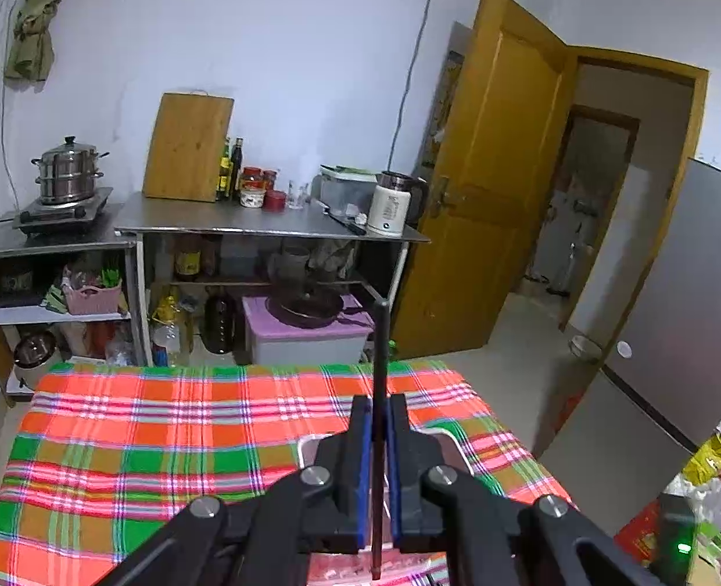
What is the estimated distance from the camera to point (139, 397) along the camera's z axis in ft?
1.395

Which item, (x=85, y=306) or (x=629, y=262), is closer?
(x=85, y=306)

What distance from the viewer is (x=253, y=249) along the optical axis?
149.0cm

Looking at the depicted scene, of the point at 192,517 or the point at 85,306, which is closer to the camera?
the point at 192,517

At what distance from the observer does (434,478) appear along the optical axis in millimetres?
73

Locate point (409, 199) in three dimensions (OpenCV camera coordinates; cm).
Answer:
(18.5, -36.1, 133.5)

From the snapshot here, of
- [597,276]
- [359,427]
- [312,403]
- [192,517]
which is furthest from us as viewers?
[597,276]

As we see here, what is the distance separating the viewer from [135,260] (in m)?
0.978

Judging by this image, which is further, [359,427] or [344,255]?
[344,255]

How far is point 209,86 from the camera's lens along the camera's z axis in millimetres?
1194

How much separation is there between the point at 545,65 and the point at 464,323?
5.024 feet

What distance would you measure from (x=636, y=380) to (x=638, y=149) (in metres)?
2.234

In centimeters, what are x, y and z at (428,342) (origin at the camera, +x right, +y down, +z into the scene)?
(37.0, 26.9, 191.6)

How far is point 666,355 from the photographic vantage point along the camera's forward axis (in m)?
0.779

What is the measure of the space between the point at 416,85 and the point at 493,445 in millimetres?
1668

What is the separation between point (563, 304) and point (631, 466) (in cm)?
296.8

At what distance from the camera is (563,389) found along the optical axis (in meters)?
1.949

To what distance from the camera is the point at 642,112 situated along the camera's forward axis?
74.58 inches

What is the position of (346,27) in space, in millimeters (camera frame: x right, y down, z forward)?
(-77, -1200, 1281)

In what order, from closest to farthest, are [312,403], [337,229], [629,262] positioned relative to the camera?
[312,403] < [337,229] < [629,262]

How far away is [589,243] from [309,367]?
4.015 meters

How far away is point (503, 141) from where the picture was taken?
150.0 centimetres

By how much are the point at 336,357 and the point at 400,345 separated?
0.448 metres
